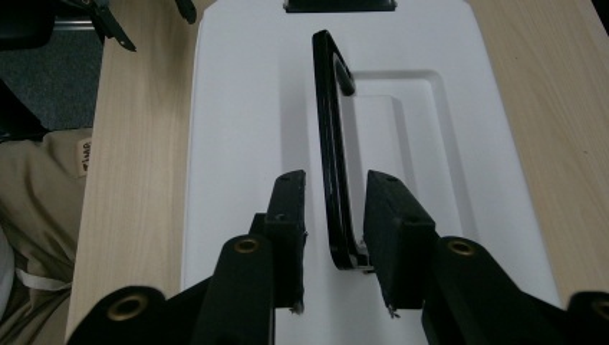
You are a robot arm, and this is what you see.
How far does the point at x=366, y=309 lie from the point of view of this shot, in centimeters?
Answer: It's about 14.0 centimeters away.
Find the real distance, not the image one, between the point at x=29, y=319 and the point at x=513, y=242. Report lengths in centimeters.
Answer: Around 48.3 centimeters.
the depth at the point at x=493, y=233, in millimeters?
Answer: Somewhere near 154 millimeters.
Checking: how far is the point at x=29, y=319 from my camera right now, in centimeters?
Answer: About 35.6 centimeters from the camera.
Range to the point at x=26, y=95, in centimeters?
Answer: 104.8 centimeters, roughly.
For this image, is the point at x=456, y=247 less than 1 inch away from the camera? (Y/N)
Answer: N
